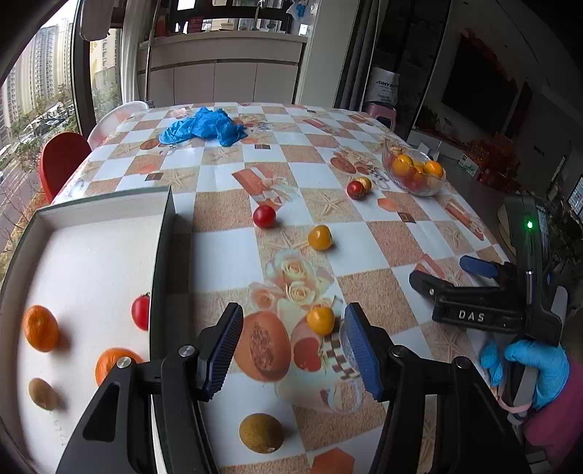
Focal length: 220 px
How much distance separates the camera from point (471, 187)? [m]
Approx. 2.000 meters.
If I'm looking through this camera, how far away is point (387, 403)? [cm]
Approx. 12.8 centimeters.
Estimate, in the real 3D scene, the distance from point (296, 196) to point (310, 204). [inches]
Approx. 0.8 inches.
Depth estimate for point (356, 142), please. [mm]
Approx. 432 millimeters.
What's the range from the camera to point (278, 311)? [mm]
Approx. 168 millimeters.
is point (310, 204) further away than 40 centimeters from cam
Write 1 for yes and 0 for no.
0
